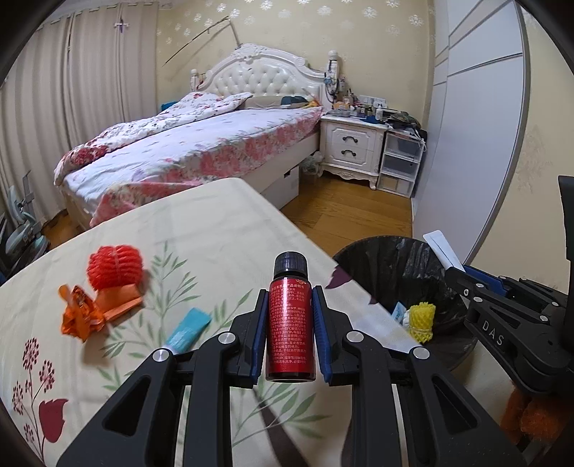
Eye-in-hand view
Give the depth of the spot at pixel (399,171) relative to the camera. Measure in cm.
161.2
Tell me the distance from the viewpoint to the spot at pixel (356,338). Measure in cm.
7.3
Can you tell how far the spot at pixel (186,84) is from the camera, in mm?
2245
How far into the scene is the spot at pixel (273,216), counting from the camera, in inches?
12.1
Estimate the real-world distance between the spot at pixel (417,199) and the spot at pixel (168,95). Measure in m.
3.472
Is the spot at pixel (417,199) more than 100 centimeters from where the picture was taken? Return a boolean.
true
